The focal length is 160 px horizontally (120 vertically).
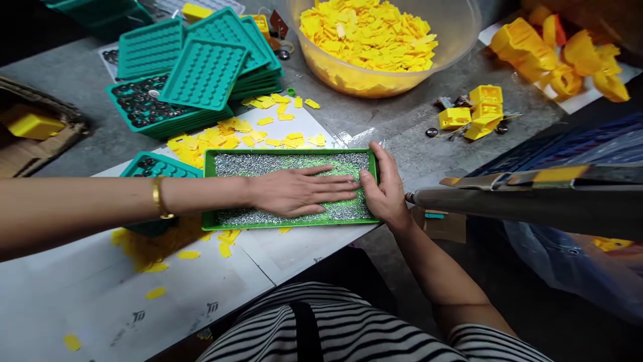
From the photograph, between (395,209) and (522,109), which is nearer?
(395,209)

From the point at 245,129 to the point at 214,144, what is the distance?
5.9cm

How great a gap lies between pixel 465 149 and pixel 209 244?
19.36 inches

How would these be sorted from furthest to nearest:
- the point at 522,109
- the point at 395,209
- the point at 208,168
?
the point at 522,109, the point at 208,168, the point at 395,209

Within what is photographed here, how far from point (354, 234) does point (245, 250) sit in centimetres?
17.6

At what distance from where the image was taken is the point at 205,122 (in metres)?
0.260

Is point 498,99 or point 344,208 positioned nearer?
point 344,208

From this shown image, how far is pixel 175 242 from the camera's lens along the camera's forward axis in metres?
0.240

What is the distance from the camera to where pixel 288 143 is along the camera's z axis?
0.278m

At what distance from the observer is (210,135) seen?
0.854 feet

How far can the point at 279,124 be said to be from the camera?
11.03 inches

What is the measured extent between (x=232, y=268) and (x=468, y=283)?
1.135 ft

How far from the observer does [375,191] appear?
0.209m

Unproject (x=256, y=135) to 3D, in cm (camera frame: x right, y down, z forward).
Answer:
(-11.7, -10.3, 27.5)

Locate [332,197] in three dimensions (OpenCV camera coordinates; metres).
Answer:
(0.010, 0.032, 0.240)

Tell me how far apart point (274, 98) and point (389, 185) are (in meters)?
0.272

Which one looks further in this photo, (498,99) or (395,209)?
(498,99)

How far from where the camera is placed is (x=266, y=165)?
0.839 ft

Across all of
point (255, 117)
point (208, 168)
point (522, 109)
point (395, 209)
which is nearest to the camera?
point (395, 209)

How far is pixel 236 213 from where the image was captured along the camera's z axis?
0.242 m

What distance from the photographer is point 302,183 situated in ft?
0.753

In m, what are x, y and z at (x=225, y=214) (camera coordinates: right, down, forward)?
(-0.148, 0.066, 0.240)

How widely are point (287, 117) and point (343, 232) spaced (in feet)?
0.908
